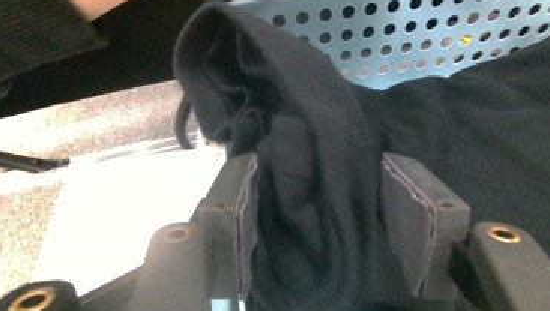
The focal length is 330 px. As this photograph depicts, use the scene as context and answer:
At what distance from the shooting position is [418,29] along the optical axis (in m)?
0.22

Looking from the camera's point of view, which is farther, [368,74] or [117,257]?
[368,74]

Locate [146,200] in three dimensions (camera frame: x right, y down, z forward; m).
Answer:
(-0.082, 0.029, 0.213)

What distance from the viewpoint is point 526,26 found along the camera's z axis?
231 millimetres

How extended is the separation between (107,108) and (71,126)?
148 millimetres

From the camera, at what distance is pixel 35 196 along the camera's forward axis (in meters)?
1.10

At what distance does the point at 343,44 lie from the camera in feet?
0.74

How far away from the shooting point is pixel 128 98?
1.40 metres

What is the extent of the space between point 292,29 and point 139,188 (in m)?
0.15

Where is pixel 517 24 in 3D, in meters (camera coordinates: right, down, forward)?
(0.176, -0.095, 0.228)

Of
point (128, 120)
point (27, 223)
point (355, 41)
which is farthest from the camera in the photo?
point (128, 120)

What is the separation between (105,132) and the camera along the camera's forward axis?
1.28 m

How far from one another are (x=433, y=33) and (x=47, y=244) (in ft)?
0.94

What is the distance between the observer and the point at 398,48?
233 millimetres

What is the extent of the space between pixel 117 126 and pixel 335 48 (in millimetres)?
1248

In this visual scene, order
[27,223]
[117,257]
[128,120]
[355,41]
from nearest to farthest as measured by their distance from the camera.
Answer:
[117,257] < [355,41] < [27,223] < [128,120]

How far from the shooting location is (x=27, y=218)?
1.05 m

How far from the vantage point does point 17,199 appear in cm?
110.3

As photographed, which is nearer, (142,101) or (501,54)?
(501,54)

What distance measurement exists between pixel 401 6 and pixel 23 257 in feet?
3.85

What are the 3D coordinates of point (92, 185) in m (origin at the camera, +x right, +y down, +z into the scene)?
(-0.123, 0.020, 0.225)

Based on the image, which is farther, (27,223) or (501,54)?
(27,223)

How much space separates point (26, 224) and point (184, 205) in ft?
3.62
